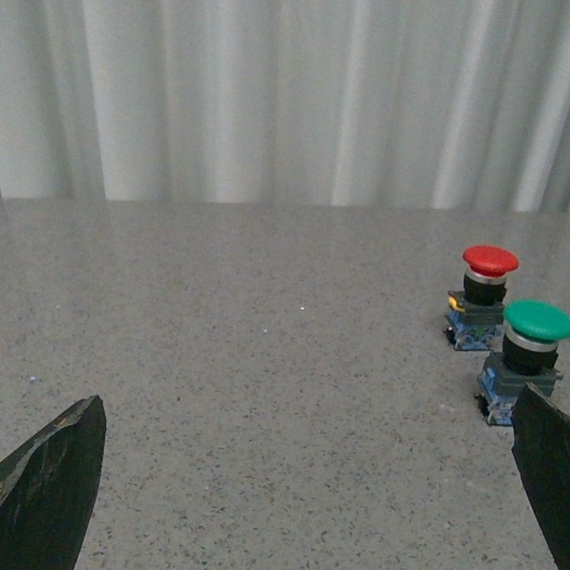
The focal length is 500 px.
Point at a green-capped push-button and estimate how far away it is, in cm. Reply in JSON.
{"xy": [537, 320], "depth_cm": 28.2}
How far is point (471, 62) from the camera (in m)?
0.60
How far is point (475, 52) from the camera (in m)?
0.59
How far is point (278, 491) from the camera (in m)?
0.27
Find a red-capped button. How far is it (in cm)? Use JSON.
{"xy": [491, 260], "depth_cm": 35.4}
